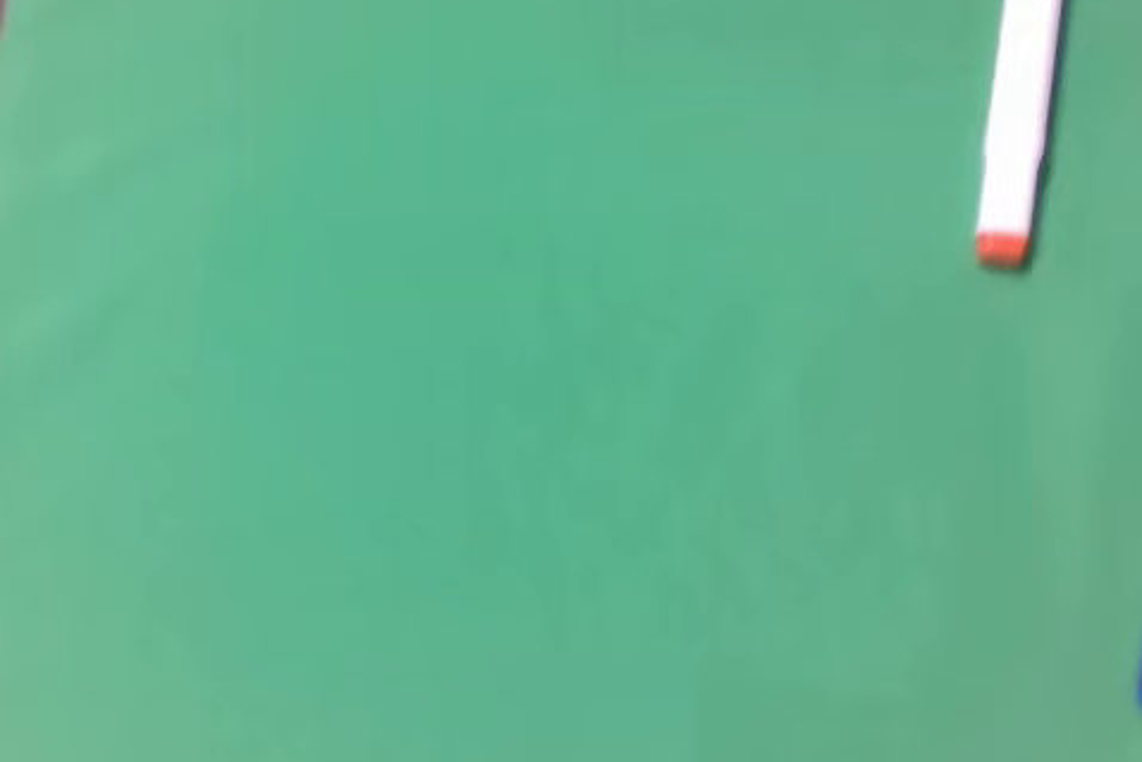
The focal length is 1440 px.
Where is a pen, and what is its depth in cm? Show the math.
Location: (1023, 13)
Endpoints: (1002, 13), (1061, 20)
Size in the image = √((1061 - 1002)² + (20 - 13)²) = 59 px
Actual size ≈ 1.7 cm
Distance = focal length × actual size / size in the image = 1440 × 1.7 / 59 = 41.5 cm
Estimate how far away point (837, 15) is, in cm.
44.0
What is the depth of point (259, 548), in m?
0.419
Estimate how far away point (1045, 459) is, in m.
0.396
